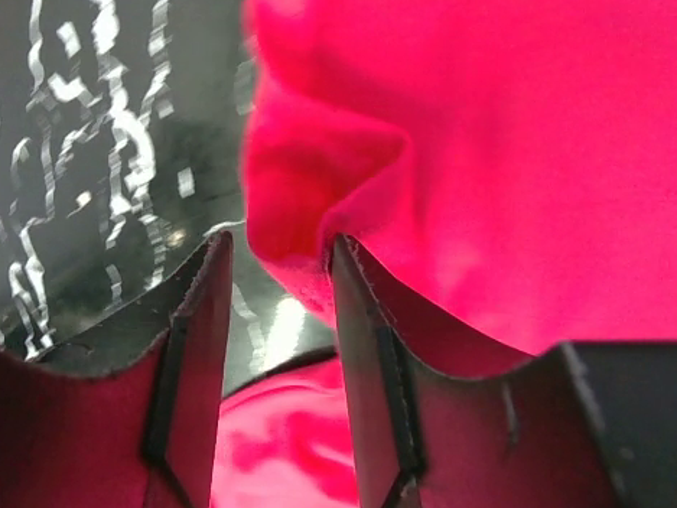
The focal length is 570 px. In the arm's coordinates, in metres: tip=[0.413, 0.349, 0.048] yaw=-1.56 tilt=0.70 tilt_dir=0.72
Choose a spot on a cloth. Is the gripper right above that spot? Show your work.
Cloth: pixel (514, 114)
Spot straight below the gripper: (317, 214)
Offset right in the image ≈ 0.049 m
Offset up in the image ≈ 0.034 m
Image right, in the arm's axes = (cos(yaw), sin(yaw)) = (cos(-1.56), sin(-1.56)) = (0.011, -1.000)
Image up, in the arm's axes = (-sin(yaw), cos(yaw)) = (1.000, 0.011)
Move = offset right · image right + offset up · image up = 0.049 · (0.011, -1.000) + 0.034 · (1.000, 0.011) = (0.035, -0.049) m
Target = tip + move = (0.413, 0.349) + (0.035, -0.049) = (0.448, 0.300) m
Distance to move = √(0.035² + (-0.049)²) = 0.060 m
Lined up (within 0.02 m)? 0.060 ≥ 0.02, so no
